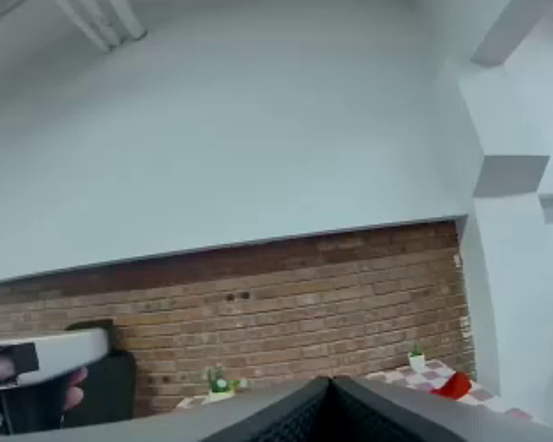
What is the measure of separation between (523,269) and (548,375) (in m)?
0.56

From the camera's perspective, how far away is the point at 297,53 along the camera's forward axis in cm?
132.2

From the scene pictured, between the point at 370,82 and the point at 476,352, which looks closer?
the point at 476,352

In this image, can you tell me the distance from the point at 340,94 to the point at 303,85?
0.618 ft

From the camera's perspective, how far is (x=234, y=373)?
3.685 feet

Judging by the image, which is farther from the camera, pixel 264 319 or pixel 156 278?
pixel 156 278

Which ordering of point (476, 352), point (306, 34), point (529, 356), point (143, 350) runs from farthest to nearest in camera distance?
1. point (306, 34)
2. point (143, 350)
3. point (476, 352)
4. point (529, 356)

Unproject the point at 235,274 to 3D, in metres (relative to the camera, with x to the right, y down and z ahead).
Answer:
(-0.191, 0.245, 1.229)

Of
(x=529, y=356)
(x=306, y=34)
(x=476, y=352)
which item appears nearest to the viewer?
(x=529, y=356)

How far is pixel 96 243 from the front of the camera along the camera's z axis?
1.21 metres

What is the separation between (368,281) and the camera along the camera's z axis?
1145 mm

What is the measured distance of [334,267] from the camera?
117.9 cm

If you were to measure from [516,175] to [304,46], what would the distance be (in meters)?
1.26

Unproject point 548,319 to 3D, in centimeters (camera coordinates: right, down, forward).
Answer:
(124.2, 43.9, 78.0)

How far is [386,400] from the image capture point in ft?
0.24

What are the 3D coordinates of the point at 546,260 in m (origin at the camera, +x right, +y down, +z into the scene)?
(1.257, 0.161, 0.846)

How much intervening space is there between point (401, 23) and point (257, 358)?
2.02 metres

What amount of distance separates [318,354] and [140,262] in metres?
0.97

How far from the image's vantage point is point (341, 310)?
1.13 meters

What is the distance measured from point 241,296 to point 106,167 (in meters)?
0.93

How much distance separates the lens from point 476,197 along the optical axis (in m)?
0.98

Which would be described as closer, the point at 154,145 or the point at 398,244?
the point at 398,244

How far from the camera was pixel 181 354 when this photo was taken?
1174mm
